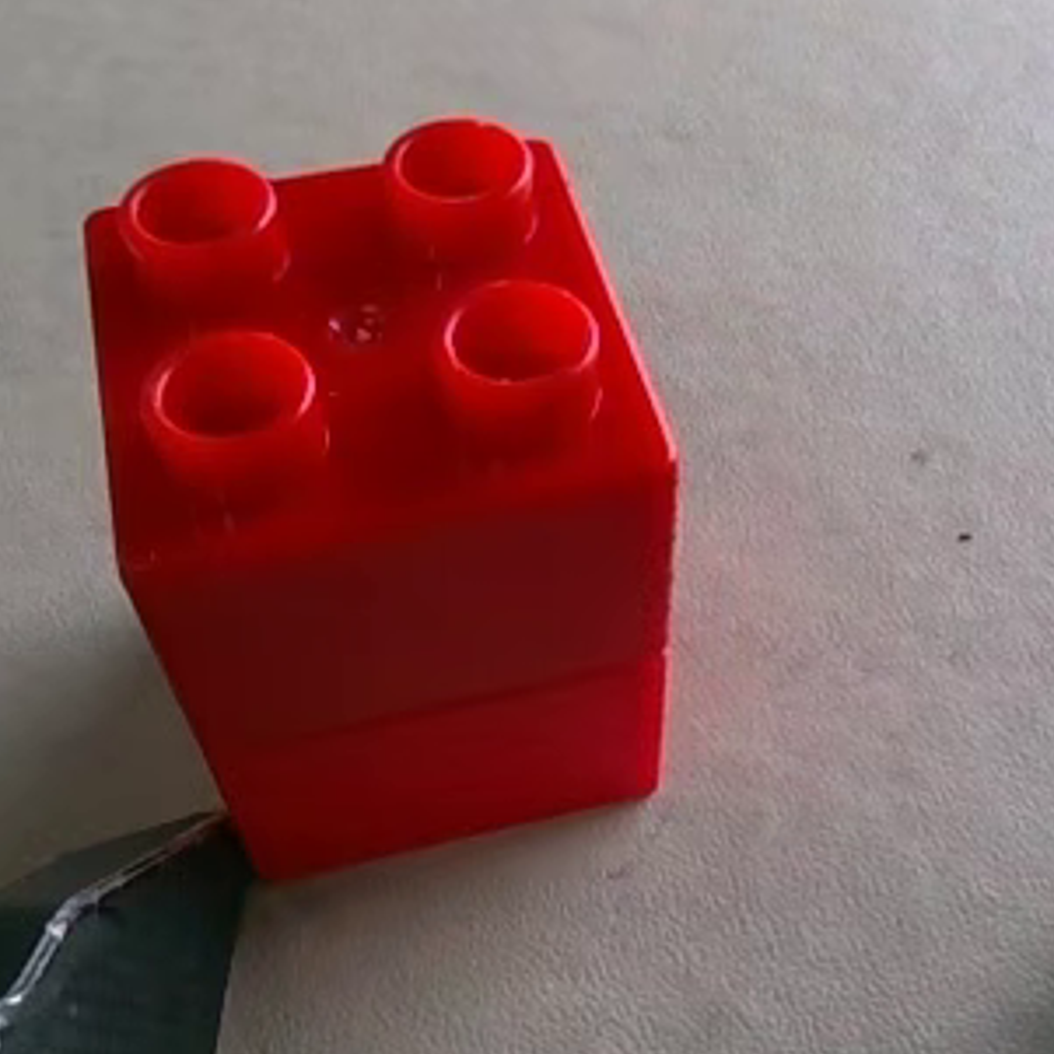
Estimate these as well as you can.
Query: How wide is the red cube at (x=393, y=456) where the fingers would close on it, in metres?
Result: Around 0.031 metres
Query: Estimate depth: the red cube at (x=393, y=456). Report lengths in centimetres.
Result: Around 7.9 centimetres
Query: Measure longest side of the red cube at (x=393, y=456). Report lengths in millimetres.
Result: Around 47 millimetres
